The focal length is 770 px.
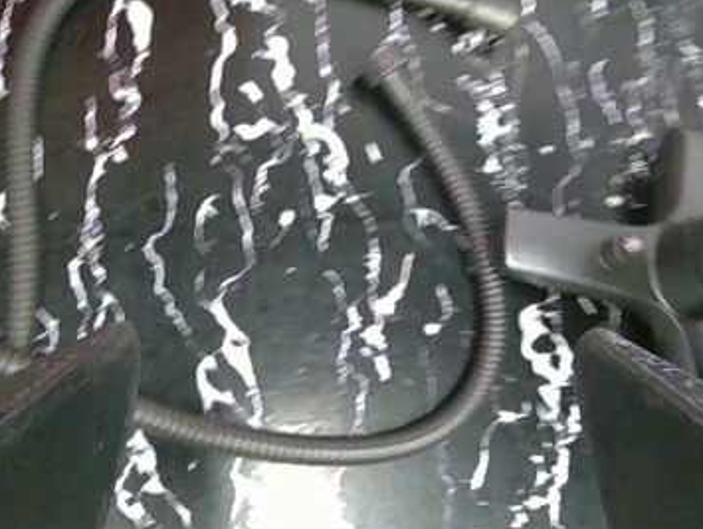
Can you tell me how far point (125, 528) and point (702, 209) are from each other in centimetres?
32.5

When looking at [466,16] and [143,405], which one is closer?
[143,405]

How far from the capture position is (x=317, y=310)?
373 millimetres

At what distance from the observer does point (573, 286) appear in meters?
0.387

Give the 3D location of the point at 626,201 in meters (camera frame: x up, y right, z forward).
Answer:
(0.036, 0.157, 0.435)

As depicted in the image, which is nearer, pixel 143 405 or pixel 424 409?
pixel 143 405

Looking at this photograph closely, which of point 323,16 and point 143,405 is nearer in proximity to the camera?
point 143,405

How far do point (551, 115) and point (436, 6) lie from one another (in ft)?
0.293

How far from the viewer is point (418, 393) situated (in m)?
0.377

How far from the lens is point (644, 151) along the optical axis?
17.60 inches

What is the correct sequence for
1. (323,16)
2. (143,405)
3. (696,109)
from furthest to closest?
(696,109), (323,16), (143,405)

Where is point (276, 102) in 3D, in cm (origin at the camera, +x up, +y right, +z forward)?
(8.3, -3.8, 39.2)

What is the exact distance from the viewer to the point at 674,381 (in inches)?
4.44

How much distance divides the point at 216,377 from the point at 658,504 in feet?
0.873

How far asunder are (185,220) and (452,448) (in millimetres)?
168

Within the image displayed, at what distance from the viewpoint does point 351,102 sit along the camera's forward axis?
0.404 metres

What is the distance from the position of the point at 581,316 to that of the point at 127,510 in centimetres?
24.4

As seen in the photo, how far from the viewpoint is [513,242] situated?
39.0 centimetres

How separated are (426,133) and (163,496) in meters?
0.215

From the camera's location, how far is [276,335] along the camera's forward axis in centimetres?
36.5

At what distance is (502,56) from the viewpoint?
1.430ft

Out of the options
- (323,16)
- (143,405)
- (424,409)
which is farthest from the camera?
(323,16)

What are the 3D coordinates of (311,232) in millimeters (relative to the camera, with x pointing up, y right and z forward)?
(16, -19, 381)
